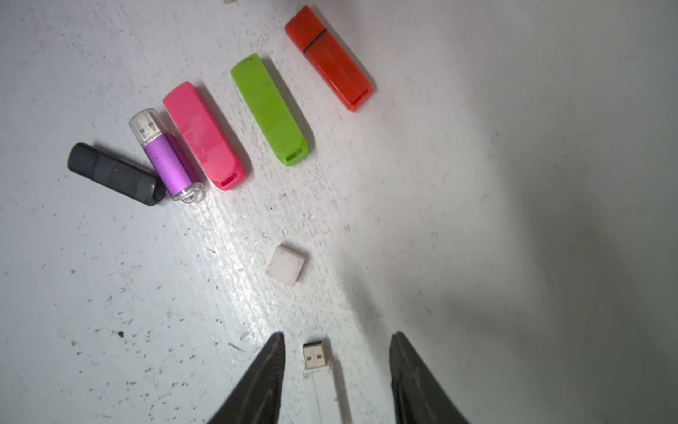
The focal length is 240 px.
real distance point <96, 203> to the small white usb drive at <319, 370>: 16 centimetres
distance from camera to the small white usb drive at <319, 370>: 14 centimetres
depth reading for point <547, 114>: 13 centimetres
distance camera to point <501, 230>: 14 centimetres
estimated depth of point <74, 211>: 14 centimetres
point-to-point distance point <547, 114>–point <74, 211>: 28 centimetres
depth to point <254, 134>: 14 centimetres
point <95, 244> distance to camera: 14 centimetres
